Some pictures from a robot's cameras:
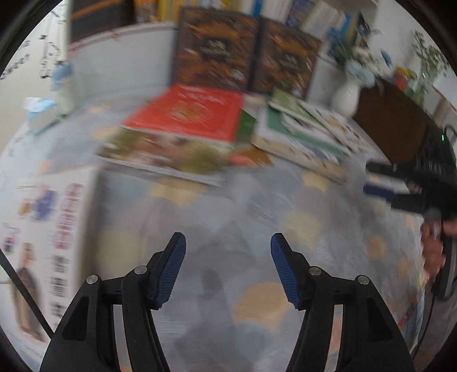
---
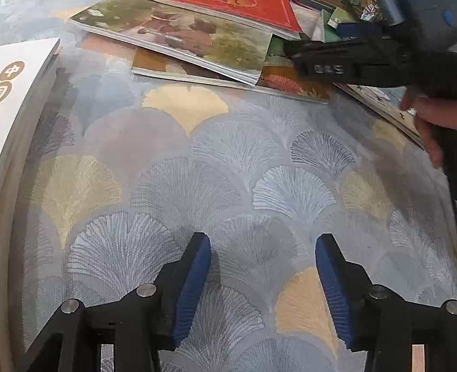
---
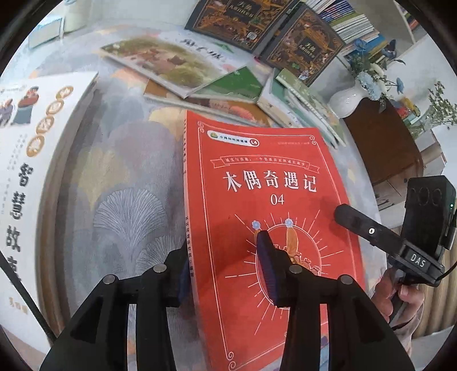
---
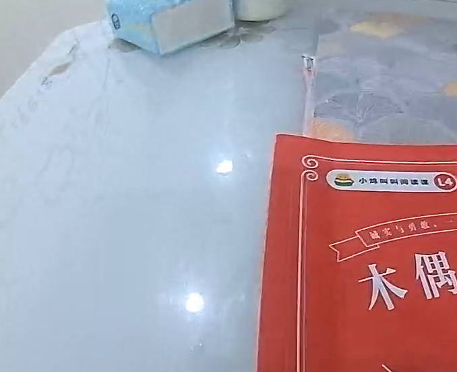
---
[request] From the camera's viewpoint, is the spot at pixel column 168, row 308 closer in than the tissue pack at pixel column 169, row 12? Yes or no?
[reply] yes
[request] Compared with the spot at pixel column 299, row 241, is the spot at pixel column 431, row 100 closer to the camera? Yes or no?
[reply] no
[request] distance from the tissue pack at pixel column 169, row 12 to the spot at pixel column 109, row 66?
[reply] approximately 0.086 metres
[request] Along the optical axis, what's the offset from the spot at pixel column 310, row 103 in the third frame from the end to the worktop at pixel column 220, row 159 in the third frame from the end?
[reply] approximately -0.054 metres
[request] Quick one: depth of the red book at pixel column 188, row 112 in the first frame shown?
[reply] approximately 0.268 metres
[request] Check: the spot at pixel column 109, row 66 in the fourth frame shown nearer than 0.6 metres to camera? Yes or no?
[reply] yes
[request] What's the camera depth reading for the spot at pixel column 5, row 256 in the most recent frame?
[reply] approximately 0.244 metres
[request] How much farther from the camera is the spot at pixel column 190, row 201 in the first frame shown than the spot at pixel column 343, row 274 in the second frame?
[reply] 0.099 metres
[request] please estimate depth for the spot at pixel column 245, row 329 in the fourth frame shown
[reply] approximately 0.170 metres
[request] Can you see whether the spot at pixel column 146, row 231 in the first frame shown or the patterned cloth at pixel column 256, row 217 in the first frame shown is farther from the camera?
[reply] the patterned cloth at pixel column 256, row 217 in the first frame shown
